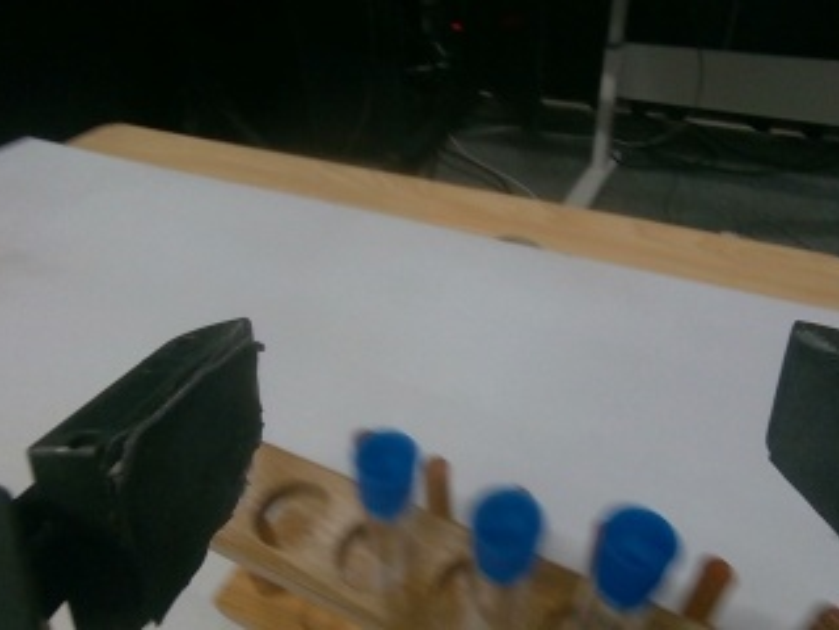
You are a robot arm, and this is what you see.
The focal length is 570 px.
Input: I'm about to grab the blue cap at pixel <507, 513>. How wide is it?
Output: 1.4 centimeters
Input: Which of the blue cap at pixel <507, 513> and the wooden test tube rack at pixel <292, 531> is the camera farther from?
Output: My answer is the wooden test tube rack.
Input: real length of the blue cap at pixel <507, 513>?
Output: I make the blue cap at pixel <507, 513> about 2.1 centimeters.
